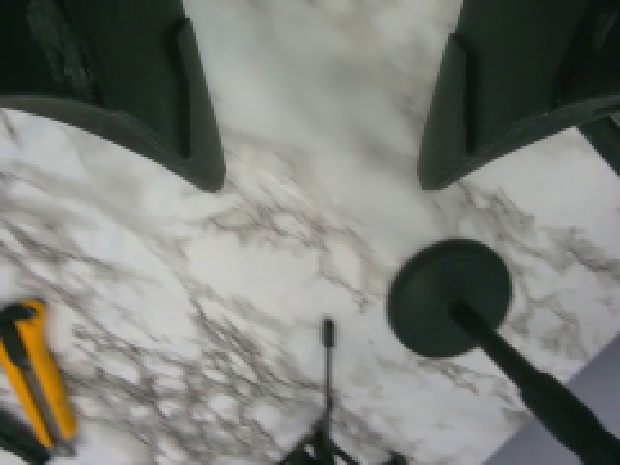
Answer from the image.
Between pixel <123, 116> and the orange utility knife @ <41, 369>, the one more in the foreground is pixel <123, 116>.
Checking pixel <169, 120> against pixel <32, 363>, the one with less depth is pixel <169, 120>.
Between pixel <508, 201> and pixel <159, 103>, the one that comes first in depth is pixel <159, 103>.
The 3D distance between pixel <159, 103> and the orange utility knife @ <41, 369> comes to 28.1 cm.
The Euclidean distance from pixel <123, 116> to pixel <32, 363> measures 28.4 cm.
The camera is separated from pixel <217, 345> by 31.0 cm.
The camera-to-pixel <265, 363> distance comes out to 32.3 cm.
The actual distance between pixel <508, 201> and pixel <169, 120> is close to 29.2 cm.
